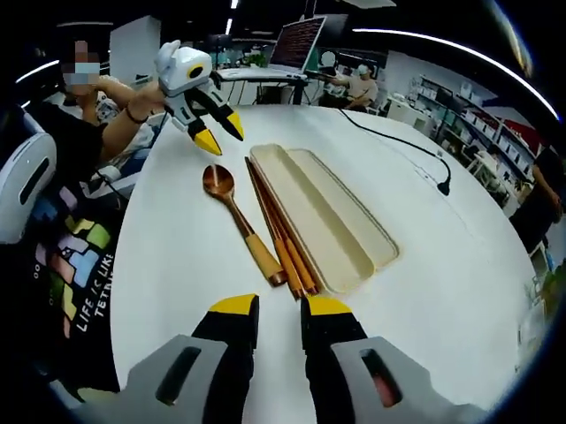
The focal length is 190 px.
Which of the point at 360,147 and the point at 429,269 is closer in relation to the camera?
the point at 429,269

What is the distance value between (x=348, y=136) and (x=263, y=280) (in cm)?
41.8

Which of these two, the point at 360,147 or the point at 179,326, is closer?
the point at 179,326

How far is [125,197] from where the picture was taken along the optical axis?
0.340 m

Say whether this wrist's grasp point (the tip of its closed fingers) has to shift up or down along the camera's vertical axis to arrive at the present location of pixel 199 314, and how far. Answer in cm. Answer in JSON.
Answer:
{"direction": "down", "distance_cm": 2.9}

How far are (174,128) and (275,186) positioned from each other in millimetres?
351

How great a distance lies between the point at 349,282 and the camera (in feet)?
0.507

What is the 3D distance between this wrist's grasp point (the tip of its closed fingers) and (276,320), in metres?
0.035

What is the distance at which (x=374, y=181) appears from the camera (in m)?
0.291

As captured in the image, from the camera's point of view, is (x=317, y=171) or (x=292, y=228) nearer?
(x=292, y=228)

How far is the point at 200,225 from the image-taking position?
0.626ft

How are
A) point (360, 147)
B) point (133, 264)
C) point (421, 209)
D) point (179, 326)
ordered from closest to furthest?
point (179, 326), point (133, 264), point (421, 209), point (360, 147)

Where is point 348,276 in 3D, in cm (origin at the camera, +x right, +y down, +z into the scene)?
(6.3, 6.1, 15.9)

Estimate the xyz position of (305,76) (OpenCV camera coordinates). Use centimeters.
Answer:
(7.9, -43.1, 47.7)

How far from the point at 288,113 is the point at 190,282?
1.723ft

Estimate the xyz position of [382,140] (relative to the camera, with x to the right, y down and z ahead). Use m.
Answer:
(0.301, -0.212, 0.464)

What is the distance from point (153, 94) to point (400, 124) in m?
1.005

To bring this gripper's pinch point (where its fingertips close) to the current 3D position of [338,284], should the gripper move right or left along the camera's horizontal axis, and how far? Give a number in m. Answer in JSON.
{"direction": "right", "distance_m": 0.040}

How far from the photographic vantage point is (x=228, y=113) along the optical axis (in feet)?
0.860

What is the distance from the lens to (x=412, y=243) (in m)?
0.200

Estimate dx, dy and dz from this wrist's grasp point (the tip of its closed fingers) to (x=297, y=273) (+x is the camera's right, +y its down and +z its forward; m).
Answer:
(0.004, -0.001, 0.032)

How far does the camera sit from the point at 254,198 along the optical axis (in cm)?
23.0

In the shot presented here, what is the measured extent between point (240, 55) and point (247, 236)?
4231 millimetres

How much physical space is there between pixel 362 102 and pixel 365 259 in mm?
2193

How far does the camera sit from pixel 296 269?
0.529ft

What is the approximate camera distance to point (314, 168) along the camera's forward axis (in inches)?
11.46

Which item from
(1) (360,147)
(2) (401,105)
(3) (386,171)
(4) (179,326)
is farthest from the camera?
(2) (401,105)
